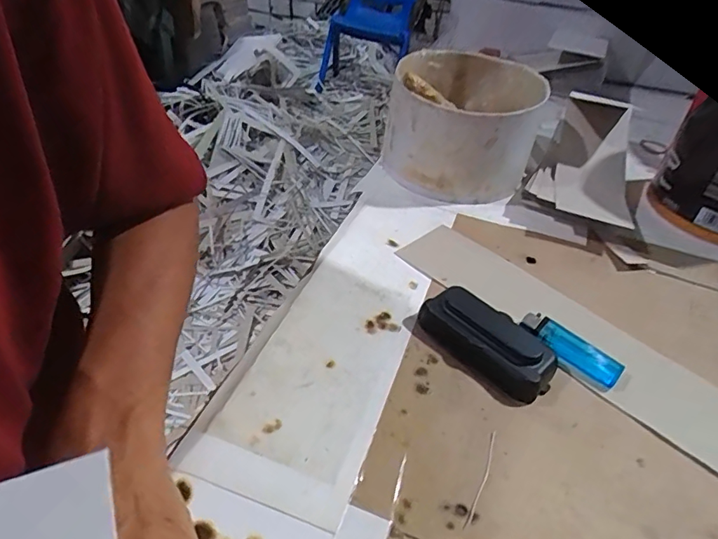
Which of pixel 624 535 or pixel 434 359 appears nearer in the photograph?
pixel 624 535

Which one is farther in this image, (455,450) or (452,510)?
(455,450)

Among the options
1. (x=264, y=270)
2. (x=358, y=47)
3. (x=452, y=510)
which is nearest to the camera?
(x=452, y=510)

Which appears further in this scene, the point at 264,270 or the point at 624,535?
the point at 264,270

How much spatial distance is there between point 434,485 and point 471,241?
0.27 m

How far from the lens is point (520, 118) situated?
20.45 inches

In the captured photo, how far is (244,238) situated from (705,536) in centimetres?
131.5

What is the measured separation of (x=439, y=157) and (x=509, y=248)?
0.400 ft

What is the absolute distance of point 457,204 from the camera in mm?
553

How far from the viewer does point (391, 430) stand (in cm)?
33.2

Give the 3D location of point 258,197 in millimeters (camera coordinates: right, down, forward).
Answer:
(-310, -222, 1537)

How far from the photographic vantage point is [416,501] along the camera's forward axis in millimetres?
298

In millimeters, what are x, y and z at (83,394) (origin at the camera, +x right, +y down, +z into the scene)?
(-156, 71, 283)

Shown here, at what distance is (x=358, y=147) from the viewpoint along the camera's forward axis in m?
1.78

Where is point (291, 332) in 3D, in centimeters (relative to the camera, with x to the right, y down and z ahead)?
(-5.2, 4.9, 38.7)

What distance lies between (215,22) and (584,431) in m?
2.12

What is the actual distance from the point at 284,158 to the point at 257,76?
459 mm

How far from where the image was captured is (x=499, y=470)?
318 mm

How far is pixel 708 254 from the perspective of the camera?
0.53 metres

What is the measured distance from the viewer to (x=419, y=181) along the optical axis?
561mm

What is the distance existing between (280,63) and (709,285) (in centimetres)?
180.4

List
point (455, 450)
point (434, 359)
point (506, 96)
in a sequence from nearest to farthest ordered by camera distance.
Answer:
1. point (455, 450)
2. point (434, 359)
3. point (506, 96)

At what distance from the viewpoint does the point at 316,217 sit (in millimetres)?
1569
